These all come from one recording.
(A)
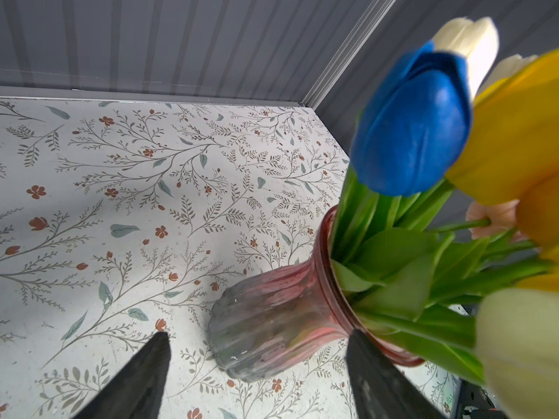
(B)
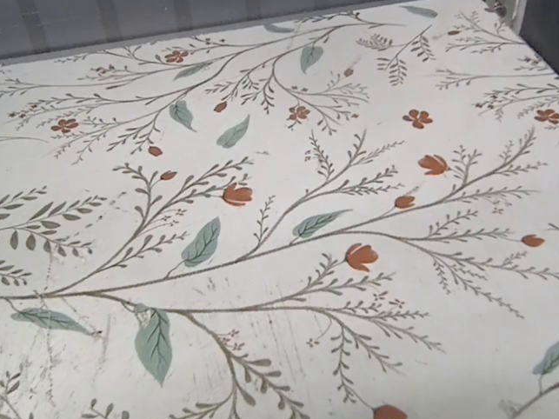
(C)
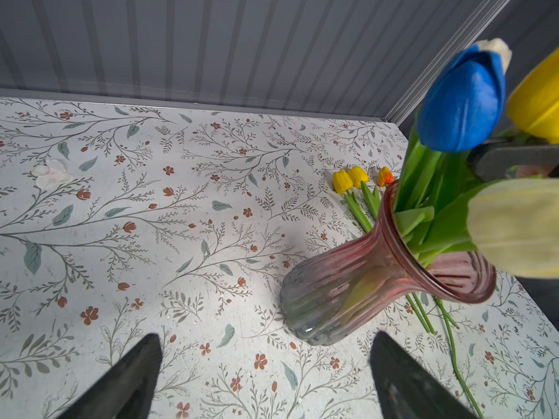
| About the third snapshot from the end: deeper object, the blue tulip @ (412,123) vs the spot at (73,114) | the spot at (73,114) |
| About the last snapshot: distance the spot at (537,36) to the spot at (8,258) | 98 cm |
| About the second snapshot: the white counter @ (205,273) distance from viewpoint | 26 cm |
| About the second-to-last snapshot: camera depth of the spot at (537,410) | 21 cm |
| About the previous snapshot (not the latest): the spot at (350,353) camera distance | 23 cm |
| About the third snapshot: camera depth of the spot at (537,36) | 55 cm |
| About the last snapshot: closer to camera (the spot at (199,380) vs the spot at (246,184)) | the spot at (199,380) |
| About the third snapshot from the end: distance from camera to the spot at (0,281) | 20 cm |
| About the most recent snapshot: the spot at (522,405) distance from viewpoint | 42 cm |
